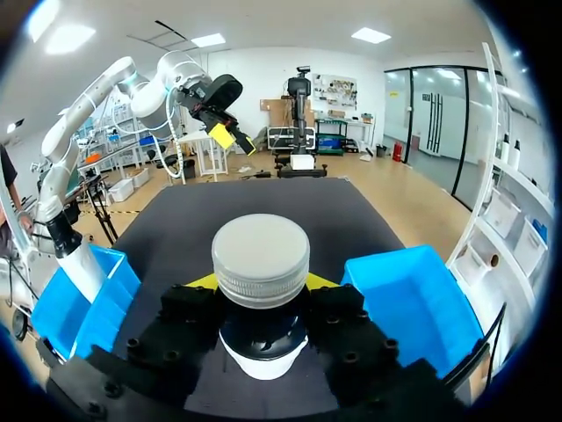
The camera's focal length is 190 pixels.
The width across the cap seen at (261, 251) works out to 3.9 centimeters.
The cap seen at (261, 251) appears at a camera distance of 7.3 centimeters.
